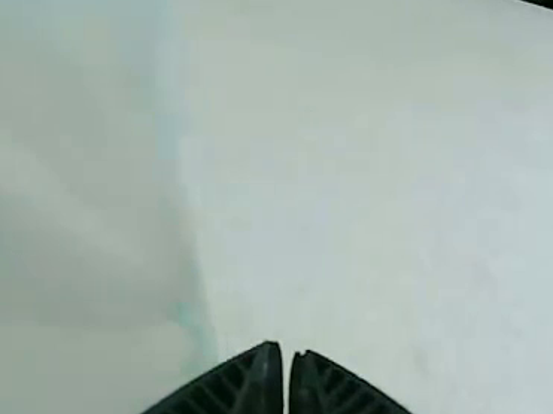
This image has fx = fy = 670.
How far would I have to move to get from the spot at pixel x=494, y=259 to the spot at pixel x=6, y=5 in a straight line, in meters? Round it.
0.23

How far would I have to move to get from the spot at pixel x=443, y=329 to the spot at pixel x=254, y=362 in a straight line, in meters? Round it.
0.12

How far would I have to move to get from the spot at pixel x=430, y=121 to the spot at pixel x=276, y=151 in a straight line, in meters? Round it.
0.07

Camera distance of the spot at pixel x=430, y=121, in meters? Round it.
0.29

Estimate the camera's range to the spot at pixel x=6, y=5. In meters, please. Round it.
0.30

Find the depth of the spot at pixel x=494, y=259. In meters, please. Round it.
0.25

Figure out whether the spot at pixel x=254, y=362 or the spot at pixel x=443, y=329 is nearer the camera.
spot at pixel x=254, y=362

Find the depth of the spot at pixel x=276, y=151. In meters, please. Round it.
0.27

